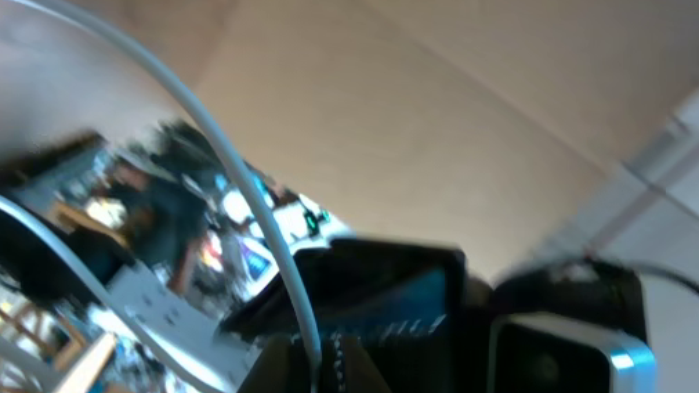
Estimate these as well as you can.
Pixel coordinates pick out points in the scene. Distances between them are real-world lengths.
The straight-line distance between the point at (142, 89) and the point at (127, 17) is 7.1 inches.
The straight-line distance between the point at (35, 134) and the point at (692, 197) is 127.3 inches.
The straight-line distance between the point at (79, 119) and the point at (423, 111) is 23.9 inches.
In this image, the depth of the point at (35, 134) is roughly 18.2 inches.
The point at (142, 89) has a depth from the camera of 26.2 inches.
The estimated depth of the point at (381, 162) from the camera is 37.4 inches.
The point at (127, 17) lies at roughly 19.7 inches from the camera.
